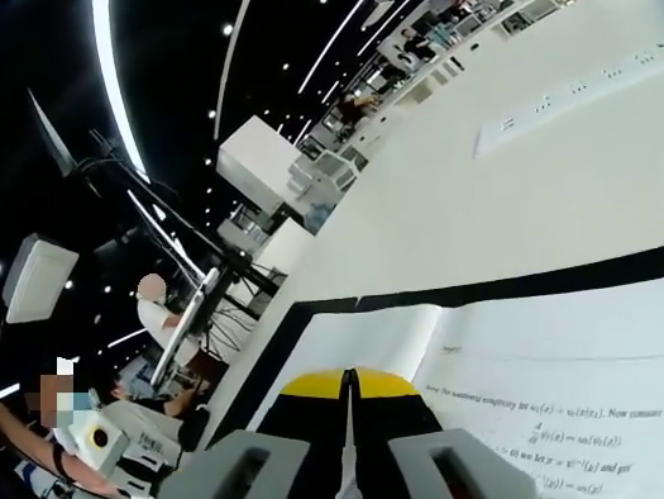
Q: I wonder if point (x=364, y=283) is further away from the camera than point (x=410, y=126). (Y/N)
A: N.
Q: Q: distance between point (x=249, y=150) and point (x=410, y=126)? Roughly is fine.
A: 420 centimetres.
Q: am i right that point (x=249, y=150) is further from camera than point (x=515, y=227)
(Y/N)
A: Y.
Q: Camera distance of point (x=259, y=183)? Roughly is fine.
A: 417 centimetres.
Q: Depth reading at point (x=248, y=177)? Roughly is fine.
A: 423 centimetres.
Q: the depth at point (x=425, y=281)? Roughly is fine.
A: 16 centimetres.
